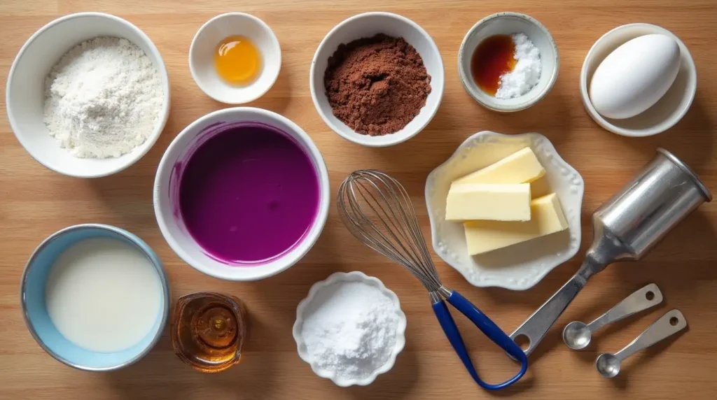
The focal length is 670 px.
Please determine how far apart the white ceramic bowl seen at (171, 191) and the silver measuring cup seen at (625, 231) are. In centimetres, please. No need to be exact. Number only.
33
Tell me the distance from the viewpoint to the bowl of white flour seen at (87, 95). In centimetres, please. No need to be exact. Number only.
49
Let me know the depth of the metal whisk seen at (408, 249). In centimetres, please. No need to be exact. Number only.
53
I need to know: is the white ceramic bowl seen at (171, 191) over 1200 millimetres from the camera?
No.
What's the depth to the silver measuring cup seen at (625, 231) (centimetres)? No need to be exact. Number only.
50
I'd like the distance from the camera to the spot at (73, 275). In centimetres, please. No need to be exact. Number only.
51
